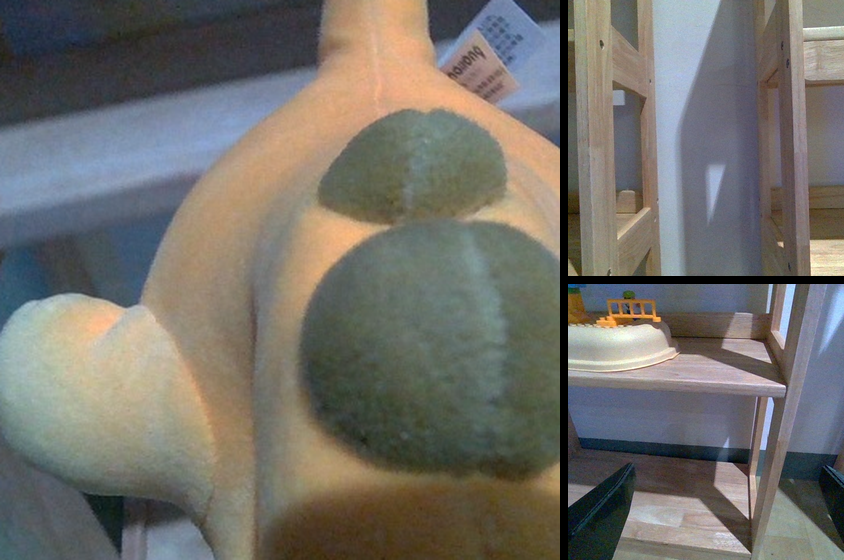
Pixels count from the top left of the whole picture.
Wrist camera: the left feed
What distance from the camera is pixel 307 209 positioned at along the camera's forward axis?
0.076 meters

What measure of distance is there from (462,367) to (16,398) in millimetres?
103

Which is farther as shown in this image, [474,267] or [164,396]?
[164,396]

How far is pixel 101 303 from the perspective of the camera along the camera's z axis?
5.63 inches

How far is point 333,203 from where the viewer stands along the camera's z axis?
7.2 cm

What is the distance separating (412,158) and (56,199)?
0.240 m

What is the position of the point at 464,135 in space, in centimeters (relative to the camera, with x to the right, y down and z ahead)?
(1.9, -1.5, 6.7)

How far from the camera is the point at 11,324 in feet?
0.450

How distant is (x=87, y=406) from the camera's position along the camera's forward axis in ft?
0.408

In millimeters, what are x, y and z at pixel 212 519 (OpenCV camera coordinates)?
(-13, 45, 119)

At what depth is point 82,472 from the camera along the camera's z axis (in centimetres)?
12.7

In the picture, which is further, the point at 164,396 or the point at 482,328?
the point at 164,396

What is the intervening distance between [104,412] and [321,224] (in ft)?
0.235

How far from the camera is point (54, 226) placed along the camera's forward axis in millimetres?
282

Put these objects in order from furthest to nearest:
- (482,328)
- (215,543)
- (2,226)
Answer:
(2,226) > (215,543) > (482,328)

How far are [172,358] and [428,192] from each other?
76 mm

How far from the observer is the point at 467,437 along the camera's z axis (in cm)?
5.1
